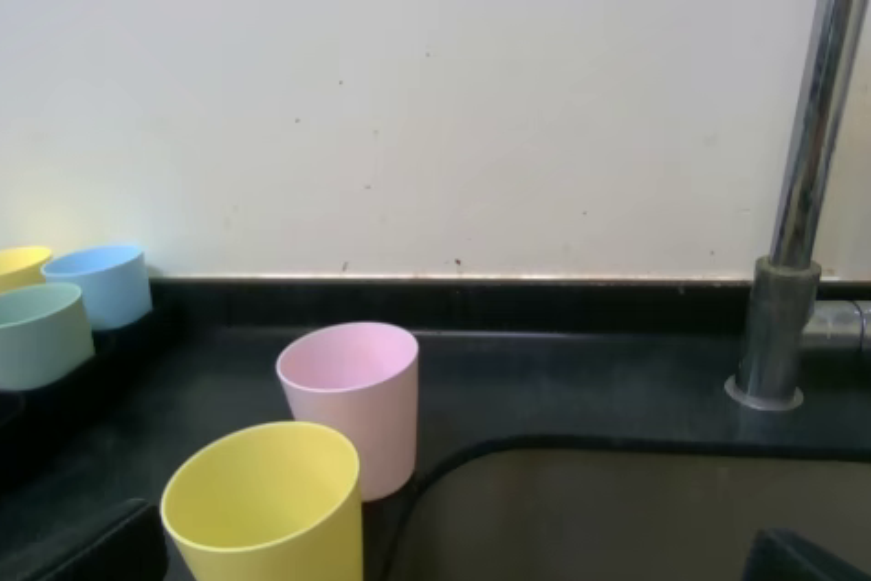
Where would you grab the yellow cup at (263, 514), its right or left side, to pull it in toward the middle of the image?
right
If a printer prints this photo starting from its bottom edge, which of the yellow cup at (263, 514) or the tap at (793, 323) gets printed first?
the yellow cup
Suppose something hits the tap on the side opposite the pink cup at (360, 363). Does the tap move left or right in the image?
left
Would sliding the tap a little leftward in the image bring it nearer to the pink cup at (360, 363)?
yes
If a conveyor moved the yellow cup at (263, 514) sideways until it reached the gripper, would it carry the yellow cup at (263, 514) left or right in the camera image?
right
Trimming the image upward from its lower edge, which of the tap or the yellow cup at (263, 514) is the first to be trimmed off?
the yellow cup
